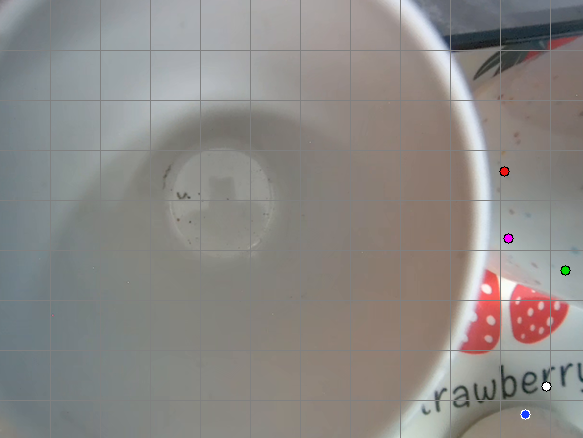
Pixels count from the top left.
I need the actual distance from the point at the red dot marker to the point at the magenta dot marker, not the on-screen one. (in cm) 2.2
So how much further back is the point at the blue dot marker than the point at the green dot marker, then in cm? 7.3
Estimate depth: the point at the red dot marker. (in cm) 11.3
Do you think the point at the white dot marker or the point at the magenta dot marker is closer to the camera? point at the magenta dot marker
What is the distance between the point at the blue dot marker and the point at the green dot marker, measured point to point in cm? 10.9
